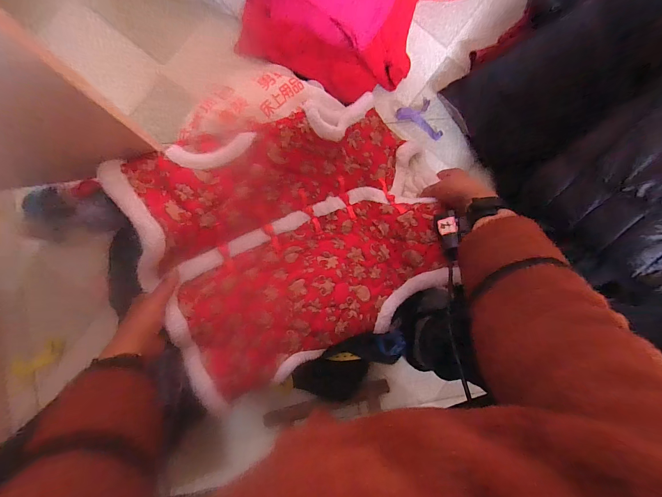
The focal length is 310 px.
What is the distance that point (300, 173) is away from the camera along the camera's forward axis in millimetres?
533

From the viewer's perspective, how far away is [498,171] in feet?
2.077

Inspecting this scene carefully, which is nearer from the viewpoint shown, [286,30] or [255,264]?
[255,264]

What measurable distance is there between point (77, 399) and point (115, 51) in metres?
0.614

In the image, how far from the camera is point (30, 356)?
57.5 centimetres

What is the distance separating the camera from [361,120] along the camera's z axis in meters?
0.567

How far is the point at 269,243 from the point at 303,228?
0.221ft

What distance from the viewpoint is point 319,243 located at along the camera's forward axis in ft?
1.824

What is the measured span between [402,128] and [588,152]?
319mm

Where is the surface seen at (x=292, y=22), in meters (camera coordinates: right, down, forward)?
(-0.071, -0.410, 0.571)

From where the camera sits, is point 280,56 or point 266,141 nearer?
point 266,141

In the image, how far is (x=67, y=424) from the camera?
0.284 meters

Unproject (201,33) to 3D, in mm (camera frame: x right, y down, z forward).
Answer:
(-261, -432, 633)

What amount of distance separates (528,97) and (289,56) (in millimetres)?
461

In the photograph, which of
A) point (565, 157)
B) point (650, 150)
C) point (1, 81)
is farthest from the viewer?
point (1, 81)

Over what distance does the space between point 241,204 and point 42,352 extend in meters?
0.477

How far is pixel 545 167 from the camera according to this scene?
53.0 centimetres

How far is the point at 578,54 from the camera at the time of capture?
1.823 ft

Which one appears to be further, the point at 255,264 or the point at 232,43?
the point at 232,43

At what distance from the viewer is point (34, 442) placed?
0.872ft

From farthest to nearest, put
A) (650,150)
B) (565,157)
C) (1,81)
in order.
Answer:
1. (1,81)
2. (565,157)
3. (650,150)

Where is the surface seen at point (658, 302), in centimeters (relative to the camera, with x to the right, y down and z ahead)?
(45.5, 7.6, 43.8)

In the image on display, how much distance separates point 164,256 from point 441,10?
74.0 cm
